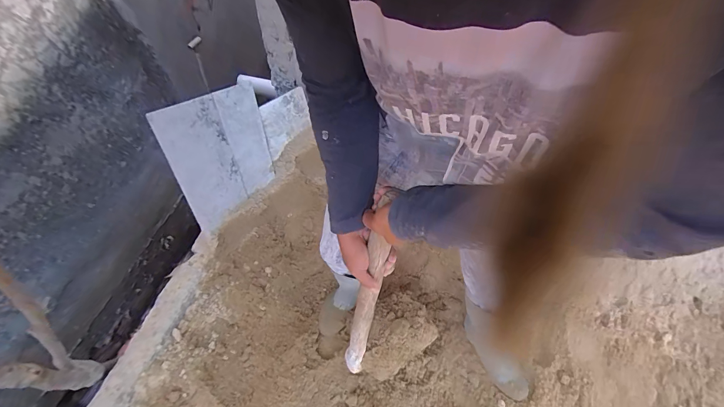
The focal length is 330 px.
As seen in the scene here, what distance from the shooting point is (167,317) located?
1043 mm

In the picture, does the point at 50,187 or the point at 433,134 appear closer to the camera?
the point at 433,134

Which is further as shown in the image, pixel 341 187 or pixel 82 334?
pixel 82 334

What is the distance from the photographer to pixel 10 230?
44.56 inches

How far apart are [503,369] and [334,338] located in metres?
0.573

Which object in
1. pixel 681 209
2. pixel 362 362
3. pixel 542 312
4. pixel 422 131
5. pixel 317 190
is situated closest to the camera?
pixel 681 209

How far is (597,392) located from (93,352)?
7.113ft

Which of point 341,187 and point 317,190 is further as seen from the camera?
point 317,190

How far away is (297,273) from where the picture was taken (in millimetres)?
1189

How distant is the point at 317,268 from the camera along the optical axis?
1235mm

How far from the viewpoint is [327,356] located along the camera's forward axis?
112.3cm

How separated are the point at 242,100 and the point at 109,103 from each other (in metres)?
0.770

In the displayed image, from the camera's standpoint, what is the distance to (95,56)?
135.8cm

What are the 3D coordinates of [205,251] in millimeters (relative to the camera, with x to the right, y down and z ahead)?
(-555, 170, 1167)

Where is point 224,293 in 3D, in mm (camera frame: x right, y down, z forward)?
(-469, 306, 1126)

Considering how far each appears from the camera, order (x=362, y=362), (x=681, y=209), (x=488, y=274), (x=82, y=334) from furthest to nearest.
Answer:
(x=82, y=334) → (x=362, y=362) → (x=488, y=274) → (x=681, y=209)

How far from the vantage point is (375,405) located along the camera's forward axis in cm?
107.2

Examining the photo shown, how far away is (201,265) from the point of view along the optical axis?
1150 millimetres

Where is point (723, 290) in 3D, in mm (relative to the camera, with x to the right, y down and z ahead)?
(1418, 342, 1291)

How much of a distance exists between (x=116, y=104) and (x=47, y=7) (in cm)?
38.8

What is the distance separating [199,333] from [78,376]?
1.001 ft

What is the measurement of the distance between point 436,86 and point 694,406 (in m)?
1.522

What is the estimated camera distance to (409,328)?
0.956 m
